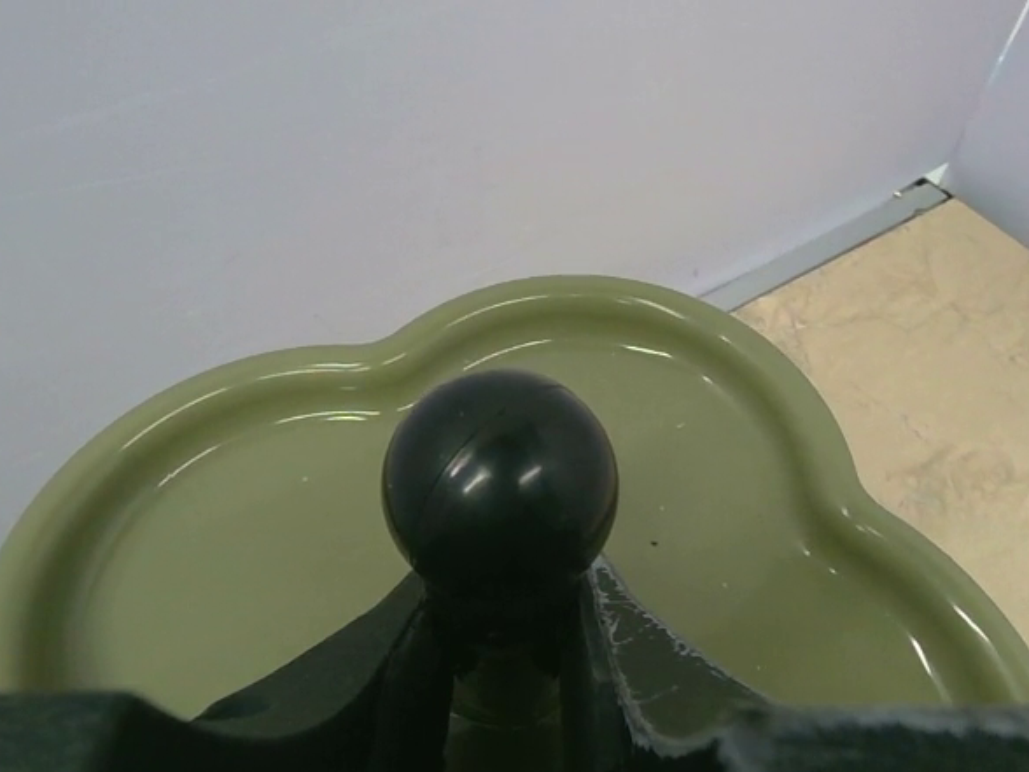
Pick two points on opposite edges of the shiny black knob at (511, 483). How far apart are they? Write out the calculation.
Actual size ≈ 3.1 cm
Endpoints: (401, 550), (602, 429)
Apparent size = √((602 - 401)² + (550 - 429)²) = 235 px
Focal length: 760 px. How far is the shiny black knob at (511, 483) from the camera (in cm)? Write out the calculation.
Distance from the camera = focal length · actual size / apparent size = 760 · 3.1 / 235 = 10.0 cm
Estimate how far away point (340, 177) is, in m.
0.332
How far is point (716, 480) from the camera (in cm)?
16.8
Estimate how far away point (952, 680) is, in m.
0.139
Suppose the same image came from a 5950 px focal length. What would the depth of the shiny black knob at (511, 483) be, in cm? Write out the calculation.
Distance from the camera = focal length · actual size / apparent size = 5950 · 3.1 / 235 = 78.5 cm
